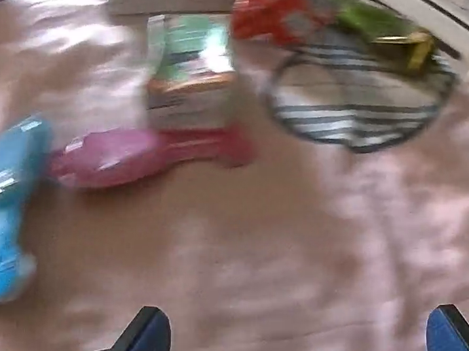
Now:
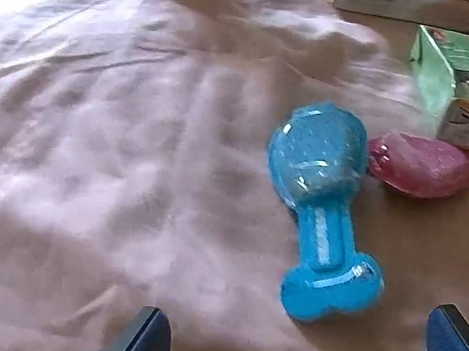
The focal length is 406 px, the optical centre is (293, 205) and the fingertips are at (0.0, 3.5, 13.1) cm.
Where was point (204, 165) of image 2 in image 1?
out of view
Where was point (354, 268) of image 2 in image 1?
[4, 261]
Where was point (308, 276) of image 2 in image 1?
out of view
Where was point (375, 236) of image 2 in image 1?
[57, 230]
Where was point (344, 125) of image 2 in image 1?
[30, 134]
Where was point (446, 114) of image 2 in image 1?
[144, 101]
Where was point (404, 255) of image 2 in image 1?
[80, 246]
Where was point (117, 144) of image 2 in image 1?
out of view
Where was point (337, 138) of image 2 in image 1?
[21, 147]
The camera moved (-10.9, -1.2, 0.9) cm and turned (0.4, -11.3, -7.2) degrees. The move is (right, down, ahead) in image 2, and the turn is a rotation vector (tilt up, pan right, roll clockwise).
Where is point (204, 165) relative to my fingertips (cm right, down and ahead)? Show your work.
In image 1: out of view, so can't triangulate
Depth by eye ≈ 17.8 cm
Right of the camera = (x - centre x) · depth / focal length = (204 - 293) · 17.8 / 406 = -3.9 cm
Down from the camera = (y - centre y) · depth / focal length = (165 - 205) · 17.8 / 406 = -1.8 cm
From the fingertips = (right, down, depth) - fingertips = (-3.9, -1.8, 17.8) - (0.0, 3.5, 13.1) = (-3.9, -5.3, 4.7) cm
Between the fingers? no
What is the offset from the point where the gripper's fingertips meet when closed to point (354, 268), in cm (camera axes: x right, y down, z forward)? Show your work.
In image 1: (4, 261)
Lens distortion: too large to triangulate
Depth by eye ≈ 13.7 cm
Right of the camera = (x - centre x) · depth / focal length = (354 - 293) · 13.7 / 406 = 2.1 cm
Down from the camera = (y - centre y) · depth / focal length = (268 - 205) · 13.7 / 406 = 2.1 cm
From the fingertips = (right, down, depth) - fingertips = (2.1, 2.1, 13.7) - (0.0, 3.5, 13.1) = (2.1, -1.4, 0.6) cm
Between the fingers? maybe
